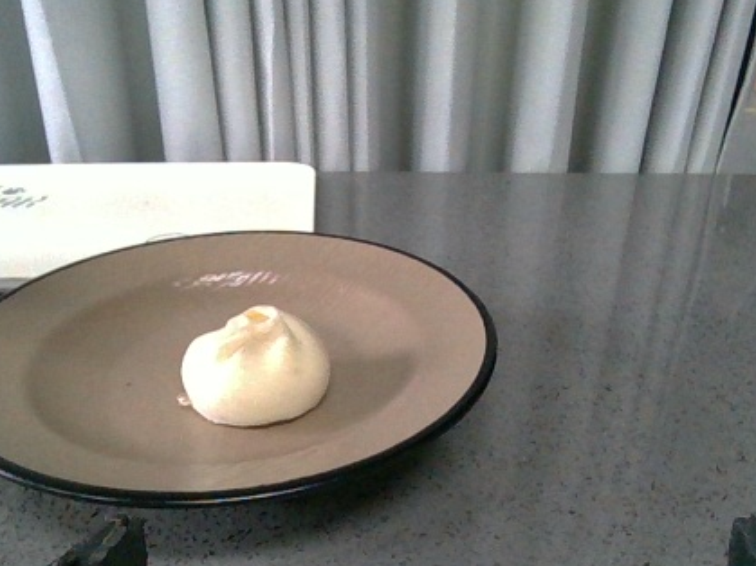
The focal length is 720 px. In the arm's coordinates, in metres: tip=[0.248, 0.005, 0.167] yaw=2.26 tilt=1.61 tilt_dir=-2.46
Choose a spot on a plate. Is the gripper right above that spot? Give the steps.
Plate: pixel (56, 390)
Going straight down, the gripper lands: below the image
Gap right in the image ≈ -0.138 m
Gap up in the image ≈ 0.183 m
Image right, in the arm's axes = (cos(yaw), sin(yaw)) = (cos(2.26), sin(2.26)) = (-0.636, 0.772)
Image up, in the arm's axes = (-sin(yaw), cos(yaw)) = (-0.772, -0.636)
Move = gap right * image right + gap up * image up = -0.138 * (-0.636, 0.772) + 0.183 * (-0.772, -0.636) = (-0.054, -0.223) m
Goal = tip + move = (0.248, 0.005) + (-0.054, -0.223) = (0.194, -0.218) m
Length of the move = sqrt((-0.054)^2 + (-0.223)^2) = 0.229 m
Lined up (within 0.02 m)? 0.229 >= 0.02, so no
